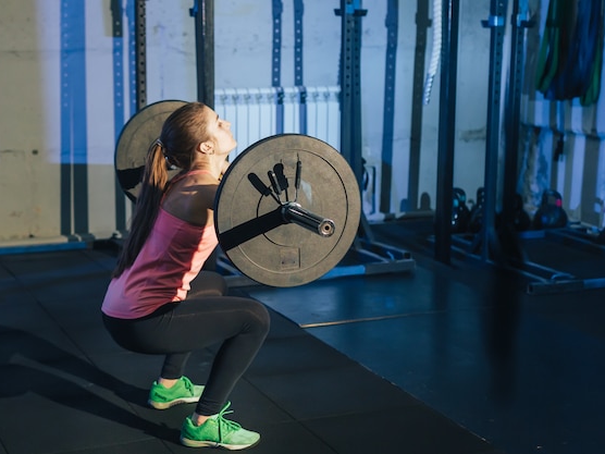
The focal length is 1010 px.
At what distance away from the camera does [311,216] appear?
259 centimetres

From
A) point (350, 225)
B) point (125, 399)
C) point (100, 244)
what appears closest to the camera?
point (350, 225)

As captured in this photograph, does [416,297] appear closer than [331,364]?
No

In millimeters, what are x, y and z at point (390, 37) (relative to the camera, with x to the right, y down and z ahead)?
(523, -1131, 6043)

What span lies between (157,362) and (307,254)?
113cm

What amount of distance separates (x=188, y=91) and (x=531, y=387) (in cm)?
285

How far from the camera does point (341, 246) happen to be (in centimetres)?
276

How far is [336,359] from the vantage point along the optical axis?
371cm

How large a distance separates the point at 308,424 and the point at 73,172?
2.85 m

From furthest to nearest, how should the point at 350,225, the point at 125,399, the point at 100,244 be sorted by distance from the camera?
the point at 100,244 > the point at 125,399 > the point at 350,225

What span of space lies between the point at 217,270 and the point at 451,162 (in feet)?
4.38

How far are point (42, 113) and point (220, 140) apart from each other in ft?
9.44

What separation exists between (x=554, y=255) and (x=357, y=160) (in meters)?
1.23

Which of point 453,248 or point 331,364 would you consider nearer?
point 331,364

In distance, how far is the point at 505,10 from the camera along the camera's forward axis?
4965 mm

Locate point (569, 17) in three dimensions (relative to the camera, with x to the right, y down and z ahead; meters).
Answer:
(1.45, -1.13, 5.48)

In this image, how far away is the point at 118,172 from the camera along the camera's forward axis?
3.45 metres

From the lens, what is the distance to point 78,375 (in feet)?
11.5

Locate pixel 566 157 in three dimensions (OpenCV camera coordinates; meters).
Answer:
(1.62, -0.43, 6.22)

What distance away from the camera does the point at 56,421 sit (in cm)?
307

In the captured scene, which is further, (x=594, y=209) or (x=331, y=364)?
(x=594, y=209)

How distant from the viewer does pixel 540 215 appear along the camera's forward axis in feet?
19.7

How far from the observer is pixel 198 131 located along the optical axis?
269 cm
